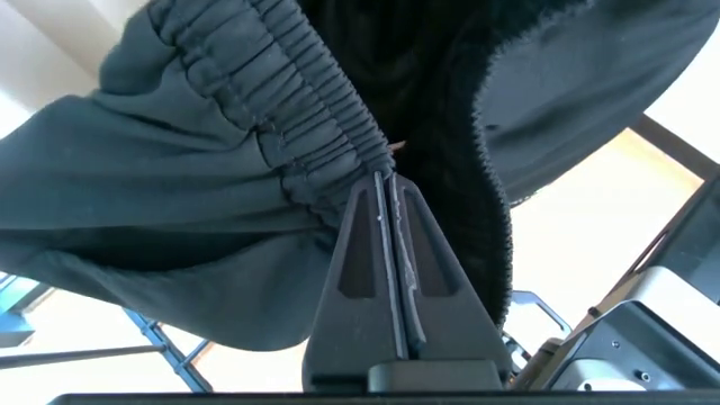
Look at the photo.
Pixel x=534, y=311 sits 1.0 metres from the camera.
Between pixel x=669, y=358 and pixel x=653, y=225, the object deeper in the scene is pixel x=653, y=225.
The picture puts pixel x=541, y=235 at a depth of 1.2 metres.
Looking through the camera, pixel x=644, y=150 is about 1.3 metres away.
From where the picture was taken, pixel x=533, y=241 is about 1.2 metres away.
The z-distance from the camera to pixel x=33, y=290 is 1.1 metres.
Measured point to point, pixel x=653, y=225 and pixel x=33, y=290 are 2.0 metres apart.
